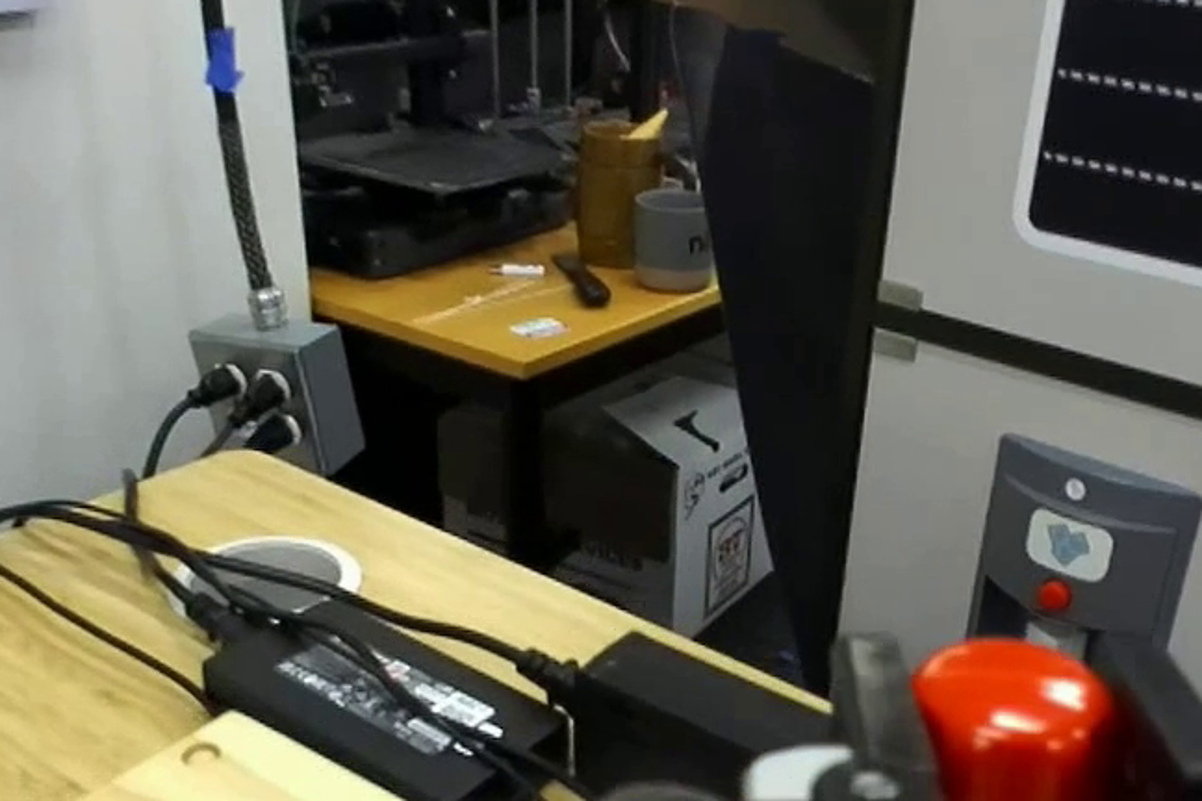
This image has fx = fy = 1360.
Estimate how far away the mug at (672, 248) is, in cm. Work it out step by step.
Real size ≈ 10.4 cm
Edge pixels: (670, 187), (675, 291)
Size in the image = √((675 − 670)² + (291 − 187)²) = 104 px
Depth = focal length × real size / size in the image = 1360 × 10.4 / 104 = 136.0 cm
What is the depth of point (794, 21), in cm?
104.3
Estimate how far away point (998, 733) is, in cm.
15.1
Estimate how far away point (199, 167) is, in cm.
117.5
